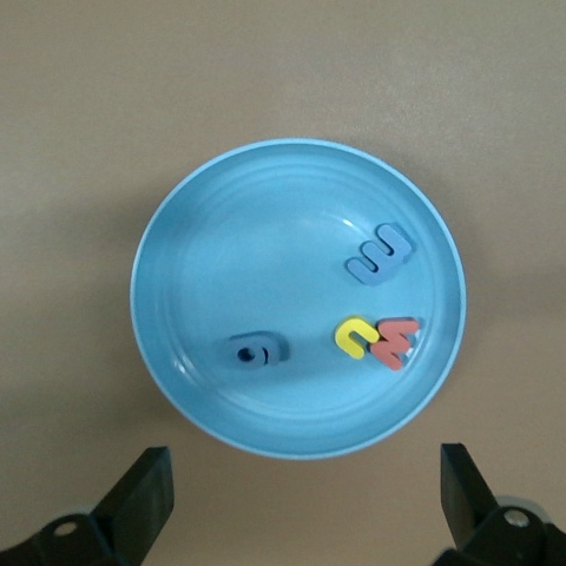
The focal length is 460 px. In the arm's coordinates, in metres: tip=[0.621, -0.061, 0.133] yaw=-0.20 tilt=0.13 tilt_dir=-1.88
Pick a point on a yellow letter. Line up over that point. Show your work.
Yellow letter: at (346, 334)
Where the gripper would land: (321, 328)
Gap right in the image ≈ 0.016 m
Gap up in the image ≈ -0.002 m
Image right, in the arm's axes = (cos(yaw), sin(yaw)) = (cos(-0.20), sin(-0.20)) = (0.980, -0.199)
Image up, in the arm's axes = (-sin(yaw), cos(yaw)) = (0.199, 0.980)
Move = gap right × image right + gap up × image up = 0.016 × (0.980, -0.199) + (-0.002) × (0.199, 0.980) = (0.015, -0.005) m
Target = tip + move = (0.621, -0.061) + (0.015, -0.005) = (0.636, -0.066) m
Length of the move = √(0.015² + (-0.005)²) = 0.016 m
Lined up to begin with (within 0.02 m)? 0.016 < 0.02, so yes
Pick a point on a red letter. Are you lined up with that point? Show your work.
Red letter: at (394, 342)
Where the gripper would land: (321, 328)
Gap right in the image ≈ 0.046 m
Gap up in the image ≈ -0.007 m
Image right, in the arm's axes = (cos(yaw), sin(yaw)) = (cos(-0.20), sin(-0.20)) = (0.980, -0.199)
Image up, in the arm's axes = (-sin(yaw), cos(yaw)) = (0.199, 0.980)
Move = gap right × image right + gap up × image up = 0.046 × (0.980, -0.199) + (-0.007) × (0.199, 0.980) = (0.044, -0.016) m
Target = tip + move = (0.621, -0.061) + (0.044, -0.016) = (0.665, -0.077) m
Length of the move = √(0.044² + (-0.016)²) = 0.047 m
Lined up (within 0.02 m)? 0.047 ≥ 0.02, so no
